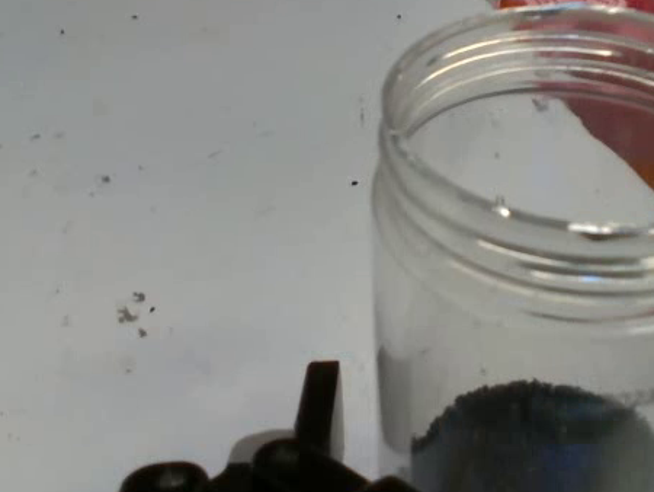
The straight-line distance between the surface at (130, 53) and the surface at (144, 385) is 24.8 centimeters.
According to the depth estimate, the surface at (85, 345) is 34.6 centimeters from the camera.
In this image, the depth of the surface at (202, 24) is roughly 53.3 centimeters.
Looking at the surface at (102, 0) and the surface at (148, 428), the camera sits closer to the surface at (148, 428).
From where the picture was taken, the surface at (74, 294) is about 36.7 centimeters away.
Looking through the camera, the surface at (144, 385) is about 32.9 centimeters away.
